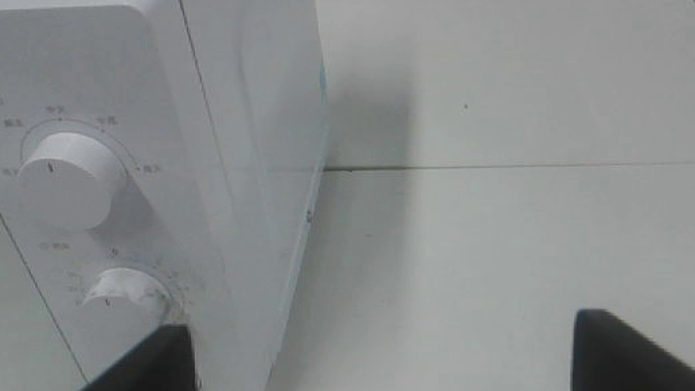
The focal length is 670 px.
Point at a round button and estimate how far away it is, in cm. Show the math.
Location: (73, 178)
Edge pixels: (47, 222), (94, 139)
Size in the image = √((94 - 47)² + (222 - 139)²) = 95 px
Real size ≈ 3.5 cm
Depth = focal length · real size / size in the image = 670 · 3.5 / 95 = 24.7 cm
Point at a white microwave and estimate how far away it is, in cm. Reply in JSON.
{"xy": [136, 101], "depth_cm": 22.5}
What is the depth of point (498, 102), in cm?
56.9
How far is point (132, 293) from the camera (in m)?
0.265
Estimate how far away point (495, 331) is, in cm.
37.9
